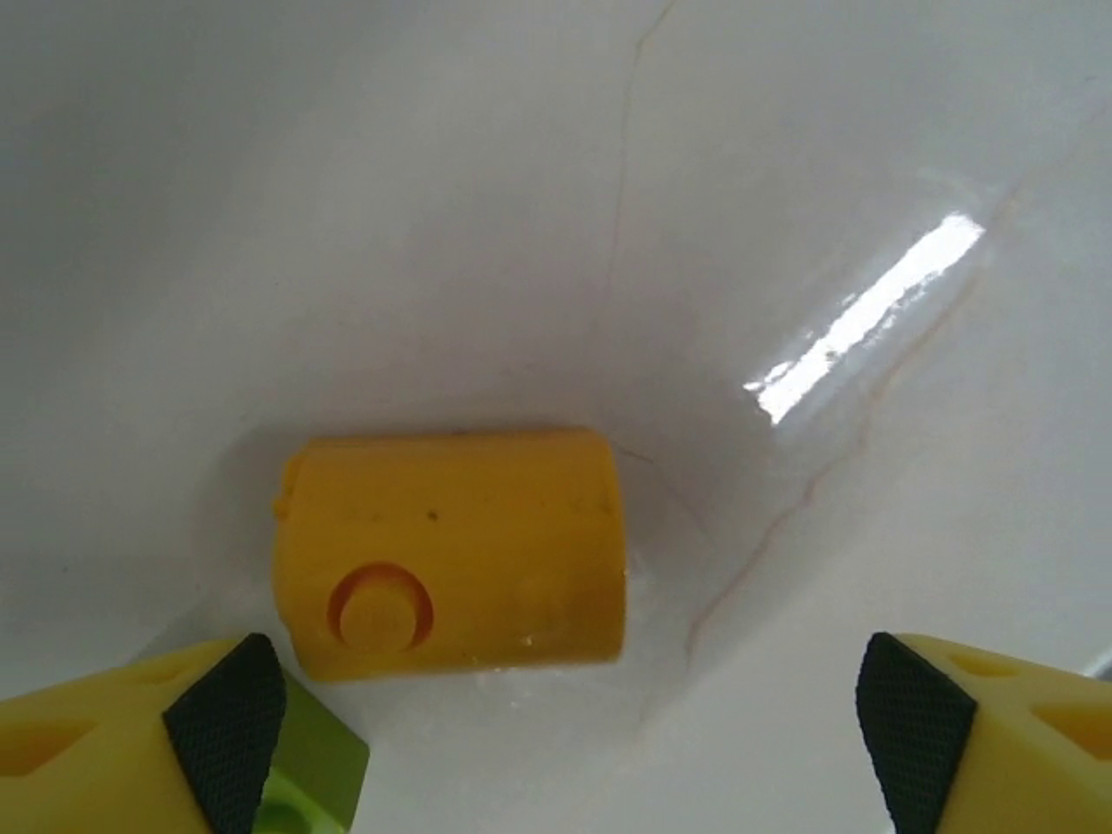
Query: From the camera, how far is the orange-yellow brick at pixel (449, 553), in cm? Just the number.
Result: 8.7
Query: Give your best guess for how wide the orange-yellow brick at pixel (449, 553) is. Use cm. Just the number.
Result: 4.6
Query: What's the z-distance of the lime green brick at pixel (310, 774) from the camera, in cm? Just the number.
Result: 10.9
